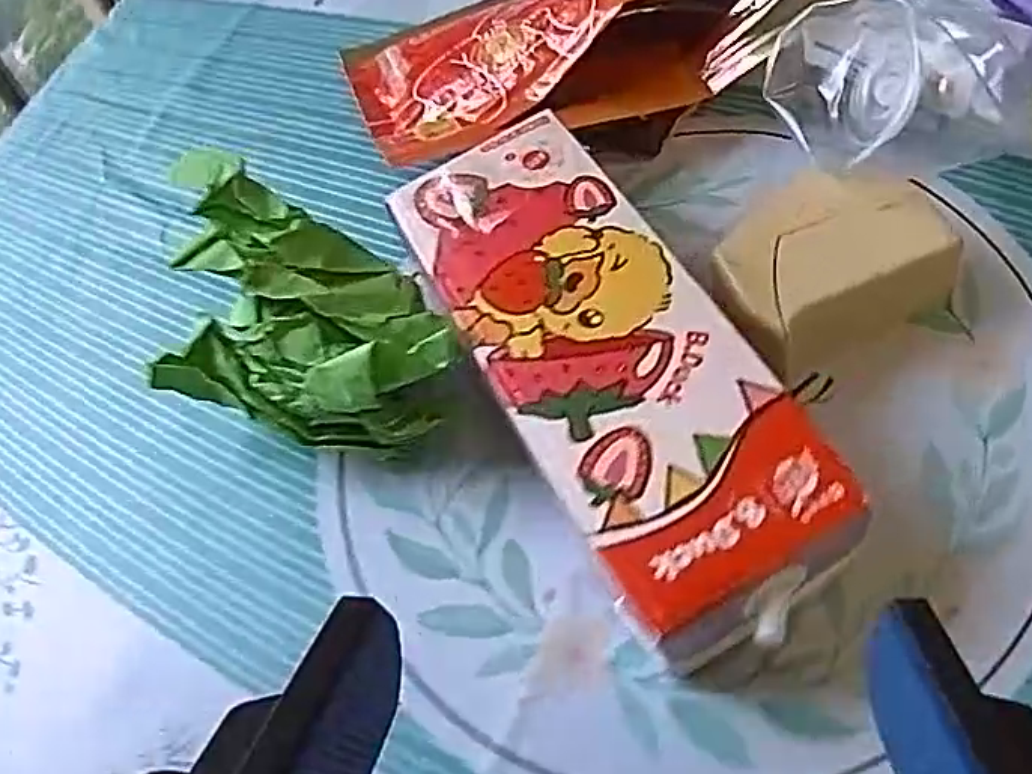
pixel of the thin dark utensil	Not visible.
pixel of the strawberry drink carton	(619,380)
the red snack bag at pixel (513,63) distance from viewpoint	259 millimeters.
